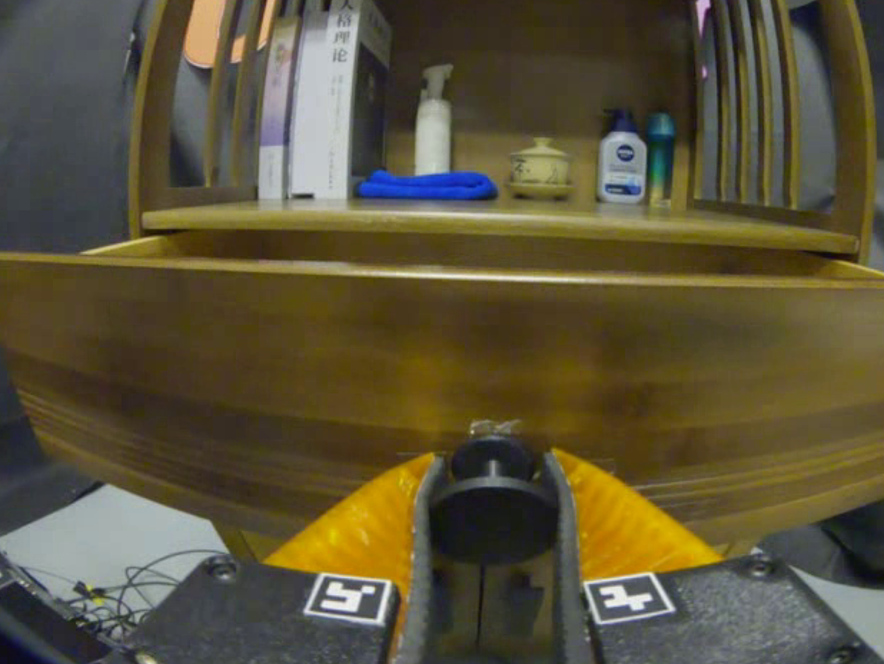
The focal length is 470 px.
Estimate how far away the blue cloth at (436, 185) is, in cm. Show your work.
True size ≈ 14.1 cm
Edge pixels: (361, 184), (495, 186)
Size in the image = √((495 − 361)² + (186 − 184)²) = 134 px
Distance from the camera = focal length × true size ÷ size in the image = 470 × 14.1 ÷ 134 = 49.5 cm
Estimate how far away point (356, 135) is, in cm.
45.9
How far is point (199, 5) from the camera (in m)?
0.825
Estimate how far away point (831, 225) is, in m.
0.297
